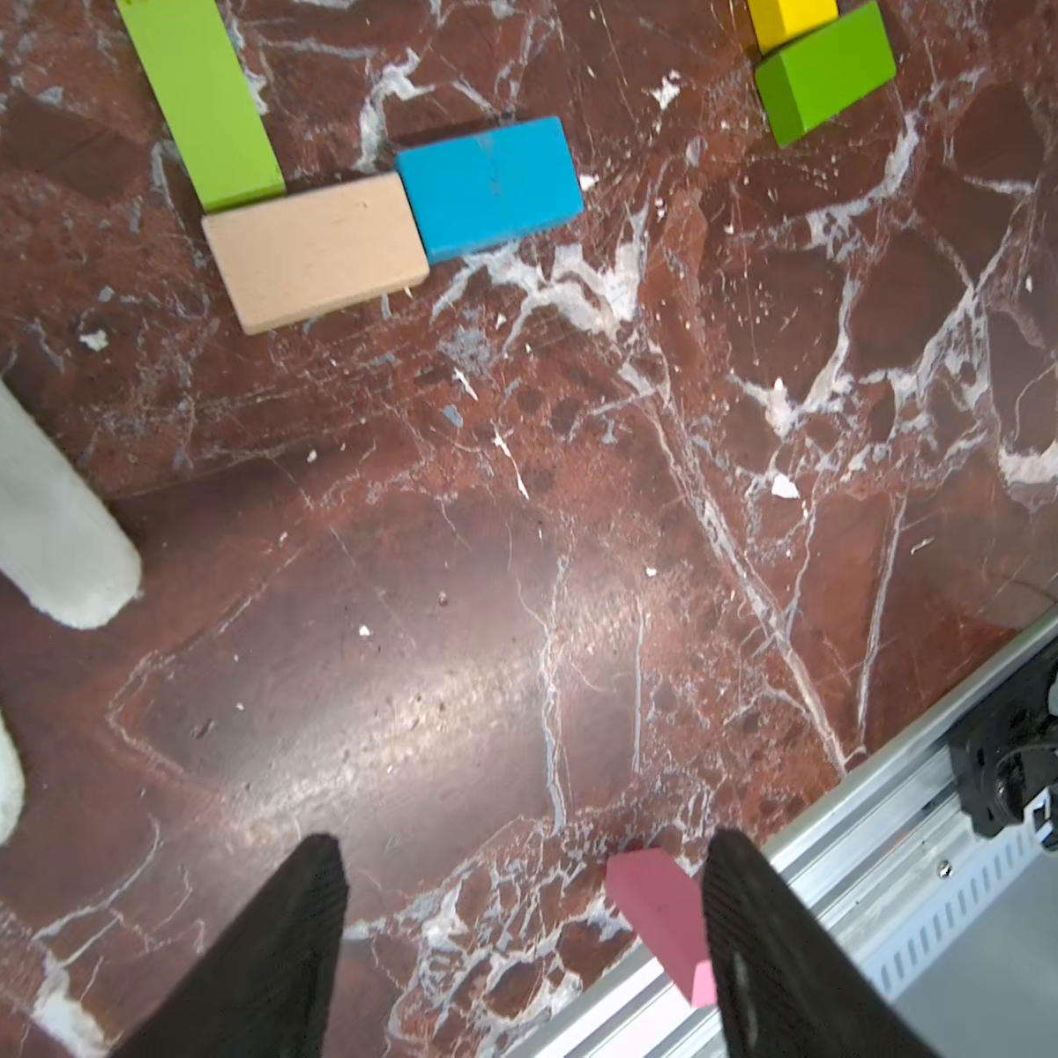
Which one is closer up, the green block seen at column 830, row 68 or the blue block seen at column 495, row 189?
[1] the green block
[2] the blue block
2
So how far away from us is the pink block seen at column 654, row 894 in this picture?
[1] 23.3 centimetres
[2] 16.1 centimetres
1
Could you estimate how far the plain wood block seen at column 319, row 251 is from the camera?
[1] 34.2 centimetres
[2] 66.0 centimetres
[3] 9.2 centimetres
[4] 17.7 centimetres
4
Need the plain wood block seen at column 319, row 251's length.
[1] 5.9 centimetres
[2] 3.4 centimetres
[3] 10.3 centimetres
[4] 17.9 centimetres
1
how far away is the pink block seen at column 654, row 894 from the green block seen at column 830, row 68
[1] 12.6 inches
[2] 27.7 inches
1
